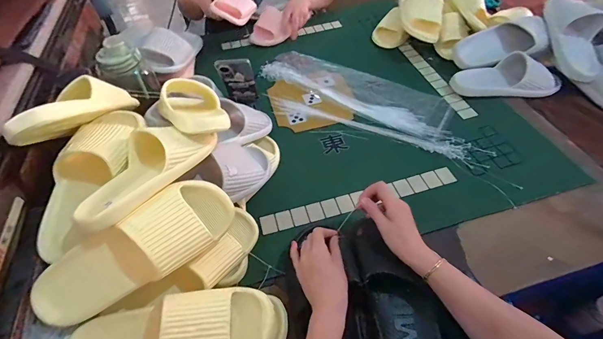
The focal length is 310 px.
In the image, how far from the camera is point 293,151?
2.430 ft

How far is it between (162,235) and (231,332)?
0.504ft

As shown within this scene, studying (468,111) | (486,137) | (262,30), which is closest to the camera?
(486,137)

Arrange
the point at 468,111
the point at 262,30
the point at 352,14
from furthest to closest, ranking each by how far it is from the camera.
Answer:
the point at 352,14 > the point at 262,30 > the point at 468,111

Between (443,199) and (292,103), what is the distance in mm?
426

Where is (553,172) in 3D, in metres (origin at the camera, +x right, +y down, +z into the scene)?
(0.498, 0.005, 0.614)

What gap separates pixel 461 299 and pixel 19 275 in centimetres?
59.5

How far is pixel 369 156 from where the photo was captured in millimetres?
697

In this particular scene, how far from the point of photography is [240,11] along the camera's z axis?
0.895 metres

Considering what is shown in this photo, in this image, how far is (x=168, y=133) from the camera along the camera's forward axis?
447 millimetres

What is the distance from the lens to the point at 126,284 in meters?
0.429

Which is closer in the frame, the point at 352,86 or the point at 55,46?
the point at 55,46

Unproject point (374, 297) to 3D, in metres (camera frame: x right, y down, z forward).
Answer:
(0.113, 0.199, 0.482)

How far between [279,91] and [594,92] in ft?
2.582

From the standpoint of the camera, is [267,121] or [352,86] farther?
[352,86]

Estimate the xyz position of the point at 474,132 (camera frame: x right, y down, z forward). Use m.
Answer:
(0.388, -0.083, 0.696)

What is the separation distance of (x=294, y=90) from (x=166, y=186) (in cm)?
50.1

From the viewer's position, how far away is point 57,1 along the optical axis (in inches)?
25.56

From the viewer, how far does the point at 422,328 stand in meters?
0.449

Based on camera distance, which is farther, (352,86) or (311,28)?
(311,28)

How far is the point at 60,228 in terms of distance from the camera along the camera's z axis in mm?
431

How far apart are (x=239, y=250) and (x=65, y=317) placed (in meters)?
0.231

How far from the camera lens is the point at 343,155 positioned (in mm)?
711
